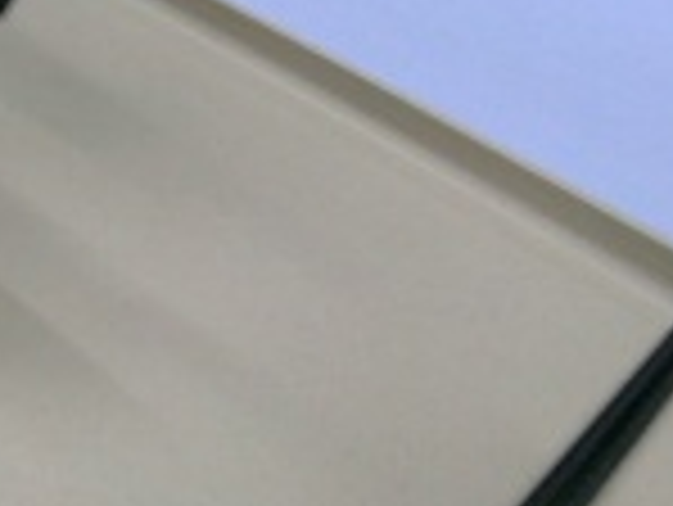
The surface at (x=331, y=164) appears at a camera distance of 279 mm.
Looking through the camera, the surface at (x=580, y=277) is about 261 mm away.
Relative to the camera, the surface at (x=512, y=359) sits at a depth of 235 mm.
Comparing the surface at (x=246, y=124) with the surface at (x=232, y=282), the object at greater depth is the surface at (x=246, y=124).
